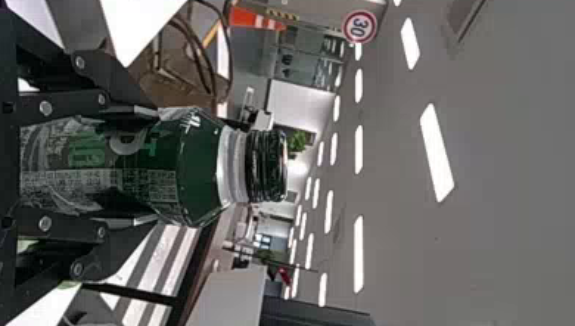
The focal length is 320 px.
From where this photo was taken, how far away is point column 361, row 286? I'd estimate 4.5 meters.
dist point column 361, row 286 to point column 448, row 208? About 2.2 meters, straight-line.
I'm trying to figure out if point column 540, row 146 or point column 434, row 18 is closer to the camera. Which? Point column 540, row 146 is the nearer one.
